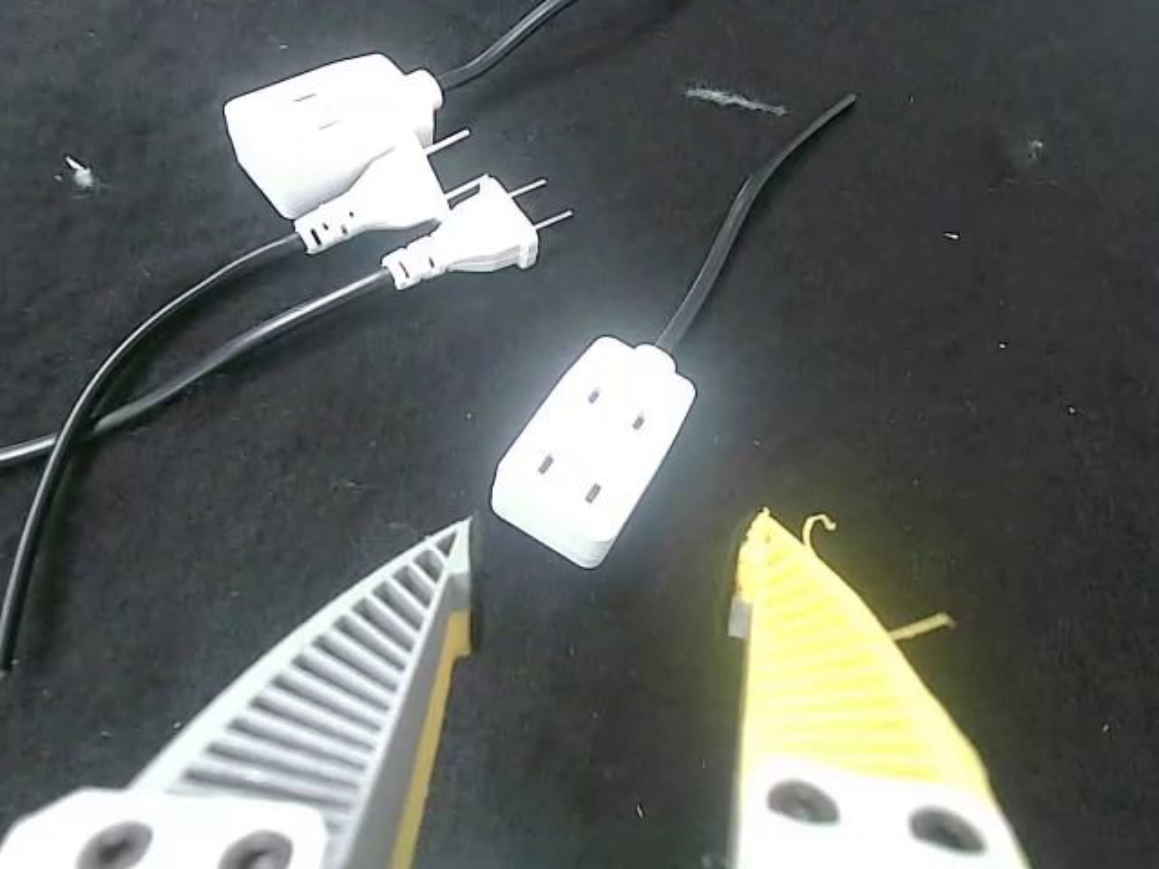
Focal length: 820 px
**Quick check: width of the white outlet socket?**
30 mm

